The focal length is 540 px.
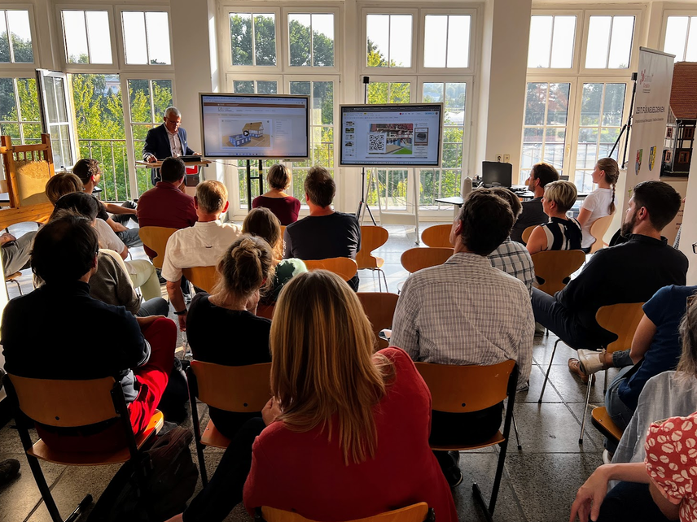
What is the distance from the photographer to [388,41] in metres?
7.73

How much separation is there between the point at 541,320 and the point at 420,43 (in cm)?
564

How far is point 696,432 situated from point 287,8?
7619 mm

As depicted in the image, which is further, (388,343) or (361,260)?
(361,260)

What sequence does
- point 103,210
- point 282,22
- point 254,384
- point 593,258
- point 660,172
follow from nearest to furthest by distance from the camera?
point 254,384
point 593,258
point 103,210
point 660,172
point 282,22

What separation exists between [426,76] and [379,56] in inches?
28.7

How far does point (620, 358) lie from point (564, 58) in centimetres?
630

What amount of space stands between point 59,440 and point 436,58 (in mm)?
7166

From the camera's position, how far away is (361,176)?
315 inches

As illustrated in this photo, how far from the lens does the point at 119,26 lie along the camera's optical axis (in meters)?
7.58

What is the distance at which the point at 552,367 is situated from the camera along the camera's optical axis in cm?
358

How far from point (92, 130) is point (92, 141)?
0.16 metres

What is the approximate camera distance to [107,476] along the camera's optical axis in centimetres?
255

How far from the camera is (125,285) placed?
274 centimetres

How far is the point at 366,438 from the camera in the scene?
1277mm

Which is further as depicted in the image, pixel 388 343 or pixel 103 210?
pixel 103 210

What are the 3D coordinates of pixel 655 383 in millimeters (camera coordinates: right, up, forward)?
(951, -380, 1660)

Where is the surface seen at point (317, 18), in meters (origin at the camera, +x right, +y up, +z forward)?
(-0.43, 3.43, 7.67)

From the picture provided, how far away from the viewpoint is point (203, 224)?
3.47 metres

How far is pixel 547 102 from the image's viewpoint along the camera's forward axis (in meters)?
7.88

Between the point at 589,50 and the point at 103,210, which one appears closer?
the point at 103,210

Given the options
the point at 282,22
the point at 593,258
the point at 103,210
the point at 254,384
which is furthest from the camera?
the point at 282,22

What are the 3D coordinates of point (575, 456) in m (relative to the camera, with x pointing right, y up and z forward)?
(1.12, -0.97, 2.66)
